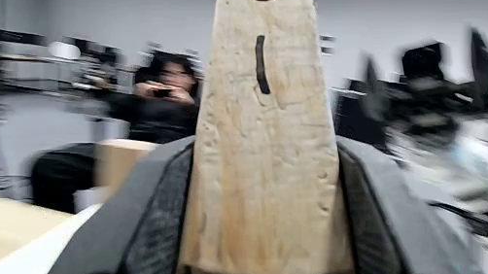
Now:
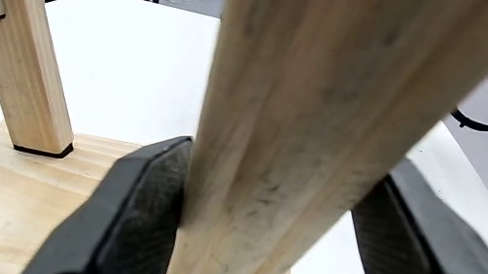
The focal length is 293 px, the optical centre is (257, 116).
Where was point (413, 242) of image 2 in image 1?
on the gripper
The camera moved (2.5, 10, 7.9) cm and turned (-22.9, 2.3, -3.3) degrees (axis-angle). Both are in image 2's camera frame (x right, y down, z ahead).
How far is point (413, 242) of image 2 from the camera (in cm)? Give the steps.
In image 1: it moves with the camera, so can't triangulate
Depth ≈ 5.6 cm
